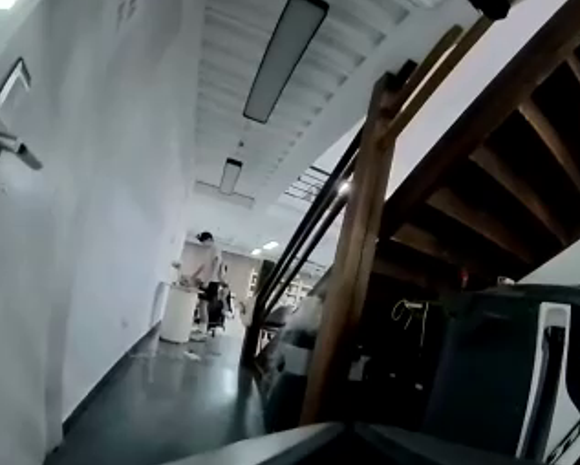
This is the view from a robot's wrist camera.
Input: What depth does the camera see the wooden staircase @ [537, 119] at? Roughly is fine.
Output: It's about 34 inches away.
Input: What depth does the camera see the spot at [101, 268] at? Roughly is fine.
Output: It's about 56 inches away.
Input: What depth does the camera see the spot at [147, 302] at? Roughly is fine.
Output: It's about 119 inches away.
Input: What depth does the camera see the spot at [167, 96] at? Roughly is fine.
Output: It's about 69 inches away.
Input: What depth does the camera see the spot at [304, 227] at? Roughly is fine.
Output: It's about 89 inches away.
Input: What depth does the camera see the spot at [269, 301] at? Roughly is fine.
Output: It's about 112 inches away.
